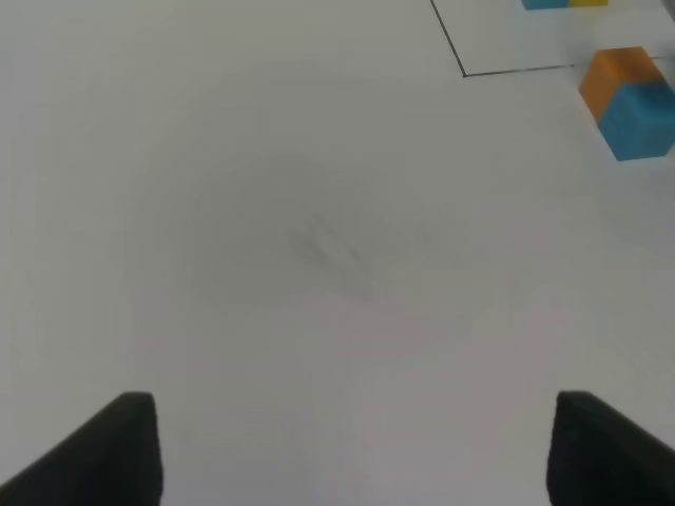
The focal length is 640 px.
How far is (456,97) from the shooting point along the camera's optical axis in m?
0.518

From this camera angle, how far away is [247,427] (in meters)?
0.359

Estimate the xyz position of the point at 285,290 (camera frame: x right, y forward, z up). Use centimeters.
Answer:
(-3.3, 41.0, -2.6)

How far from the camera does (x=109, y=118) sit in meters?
0.489

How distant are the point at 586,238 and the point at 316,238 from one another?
0.185 metres

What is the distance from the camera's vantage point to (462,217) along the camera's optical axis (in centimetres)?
44.9

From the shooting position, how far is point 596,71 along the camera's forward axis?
50.9 cm

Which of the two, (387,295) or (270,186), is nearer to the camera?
(387,295)

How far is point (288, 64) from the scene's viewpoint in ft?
1.742

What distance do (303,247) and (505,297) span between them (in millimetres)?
136

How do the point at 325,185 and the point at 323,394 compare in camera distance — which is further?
the point at 325,185

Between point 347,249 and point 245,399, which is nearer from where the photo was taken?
point 245,399

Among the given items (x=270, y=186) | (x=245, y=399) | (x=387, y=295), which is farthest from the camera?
(x=270, y=186)

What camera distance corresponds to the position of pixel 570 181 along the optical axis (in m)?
0.472

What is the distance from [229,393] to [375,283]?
0.380 ft

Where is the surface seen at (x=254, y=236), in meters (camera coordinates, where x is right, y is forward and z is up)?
(-0.055, 0.433, 0.009)

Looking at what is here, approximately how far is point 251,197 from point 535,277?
20.0 cm

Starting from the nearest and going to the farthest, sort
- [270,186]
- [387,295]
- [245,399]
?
[245,399] → [387,295] → [270,186]

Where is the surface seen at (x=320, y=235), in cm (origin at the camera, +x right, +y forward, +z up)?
(-1.1, 43.5, 0.9)

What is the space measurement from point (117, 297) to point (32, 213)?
0.094 metres

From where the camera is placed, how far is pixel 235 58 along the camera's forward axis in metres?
0.534

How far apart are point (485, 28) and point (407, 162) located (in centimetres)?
18.0

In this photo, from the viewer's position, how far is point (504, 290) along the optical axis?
41.6 cm
